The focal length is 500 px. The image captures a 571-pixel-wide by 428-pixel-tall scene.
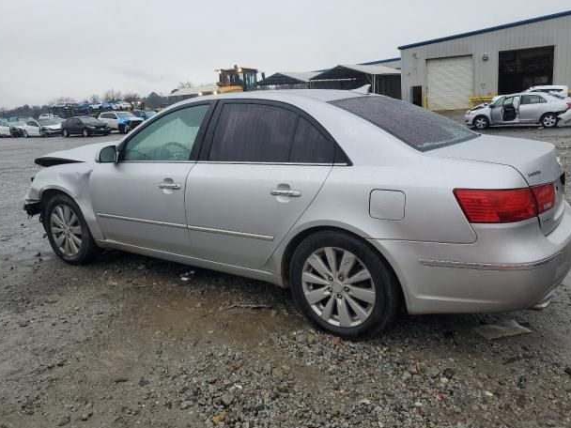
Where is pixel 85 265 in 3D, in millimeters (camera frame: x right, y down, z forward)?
(-2012, 516, 5009)

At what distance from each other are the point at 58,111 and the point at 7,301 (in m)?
57.8

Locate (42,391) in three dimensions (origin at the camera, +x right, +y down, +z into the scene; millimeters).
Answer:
(-1417, 1039, 2909)

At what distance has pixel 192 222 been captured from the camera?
12.5ft

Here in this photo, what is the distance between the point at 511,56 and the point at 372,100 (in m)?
34.0

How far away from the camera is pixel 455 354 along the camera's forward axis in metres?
3.08

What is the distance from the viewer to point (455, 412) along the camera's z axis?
2.55 metres

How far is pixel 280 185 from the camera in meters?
3.31

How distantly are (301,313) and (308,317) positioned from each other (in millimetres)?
198

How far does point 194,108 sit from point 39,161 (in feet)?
7.08

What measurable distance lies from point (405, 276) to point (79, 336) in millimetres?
2324

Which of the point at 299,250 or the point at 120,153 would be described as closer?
the point at 299,250

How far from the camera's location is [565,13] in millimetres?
29416

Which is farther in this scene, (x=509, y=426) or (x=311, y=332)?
(x=311, y=332)

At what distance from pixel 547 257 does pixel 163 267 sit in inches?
134

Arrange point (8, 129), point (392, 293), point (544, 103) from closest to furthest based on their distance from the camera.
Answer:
point (392, 293) < point (544, 103) < point (8, 129)

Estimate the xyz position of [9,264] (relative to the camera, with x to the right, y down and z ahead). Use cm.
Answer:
(-291, 53, 525)

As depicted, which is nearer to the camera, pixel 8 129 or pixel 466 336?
pixel 466 336

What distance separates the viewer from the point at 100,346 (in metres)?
3.39

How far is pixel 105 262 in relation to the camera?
5082 millimetres

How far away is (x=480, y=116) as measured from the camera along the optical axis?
66.7ft

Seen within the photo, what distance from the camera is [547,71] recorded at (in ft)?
106

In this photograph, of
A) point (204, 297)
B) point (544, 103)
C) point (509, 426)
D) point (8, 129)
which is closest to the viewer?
point (509, 426)
